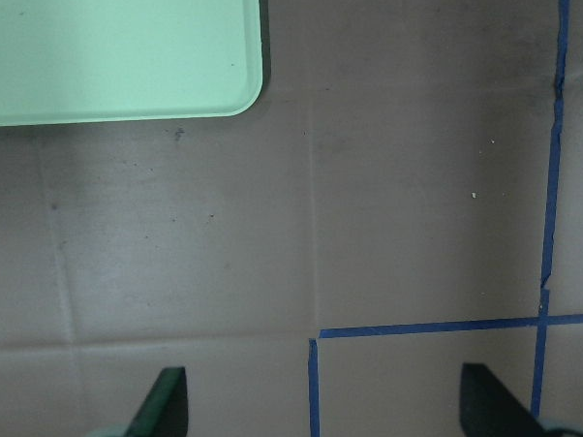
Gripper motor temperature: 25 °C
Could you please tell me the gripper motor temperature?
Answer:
25 °C
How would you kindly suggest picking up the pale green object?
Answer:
Grip it gently by its edge and keep it level while lifting.
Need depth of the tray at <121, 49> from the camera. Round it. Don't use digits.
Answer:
thirty-nine centimetres
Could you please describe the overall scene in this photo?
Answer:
The camera looks down on a grey, tiled-looking surface with faint seams and a few small specks. Strips of blue tape run along the right side and lower part, and part of a pale green, tray-like object with a rounded corner shows at the upper left. Two dark gripper fingers are visible at the bottom edge.
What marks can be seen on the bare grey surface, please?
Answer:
Small specks and faint seam lines
